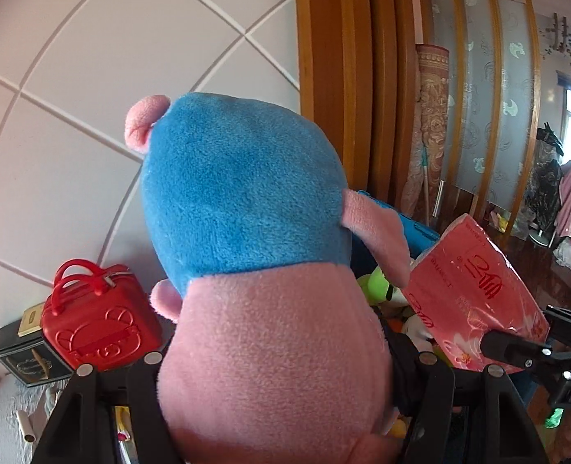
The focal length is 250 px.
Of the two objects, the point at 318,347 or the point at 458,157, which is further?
the point at 458,157

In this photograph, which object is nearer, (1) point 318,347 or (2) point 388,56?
(1) point 318,347

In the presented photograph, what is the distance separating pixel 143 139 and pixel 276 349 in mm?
102

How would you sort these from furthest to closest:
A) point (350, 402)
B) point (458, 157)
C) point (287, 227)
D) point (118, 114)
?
point (458, 157)
point (118, 114)
point (287, 227)
point (350, 402)

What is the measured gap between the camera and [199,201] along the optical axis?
80 mm

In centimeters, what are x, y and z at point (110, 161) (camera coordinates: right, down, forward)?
(-41.9, -17.3, 48.2)

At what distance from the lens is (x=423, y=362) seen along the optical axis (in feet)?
0.232

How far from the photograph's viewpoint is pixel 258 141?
0.087 meters

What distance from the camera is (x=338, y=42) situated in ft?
1.869

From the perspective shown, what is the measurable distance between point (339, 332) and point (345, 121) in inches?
29.88

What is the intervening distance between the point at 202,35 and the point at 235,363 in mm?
695

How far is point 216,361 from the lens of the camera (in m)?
0.060

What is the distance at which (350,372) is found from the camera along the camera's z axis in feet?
0.205

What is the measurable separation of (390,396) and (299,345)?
0.130 feet

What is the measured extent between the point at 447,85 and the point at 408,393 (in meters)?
1.295

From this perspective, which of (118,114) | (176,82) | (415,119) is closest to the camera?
(118,114)

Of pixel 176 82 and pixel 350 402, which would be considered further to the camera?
pixel 176 82

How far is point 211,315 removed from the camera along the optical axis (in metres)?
0.068

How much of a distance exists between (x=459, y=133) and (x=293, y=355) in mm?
1733

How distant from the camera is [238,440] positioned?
47mm

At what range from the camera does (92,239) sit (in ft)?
1.705

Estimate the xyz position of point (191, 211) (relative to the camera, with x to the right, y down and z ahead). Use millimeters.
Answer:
(-31, -7, 81)

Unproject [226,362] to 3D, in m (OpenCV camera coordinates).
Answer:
(-0.016, 0.035, 0.060)
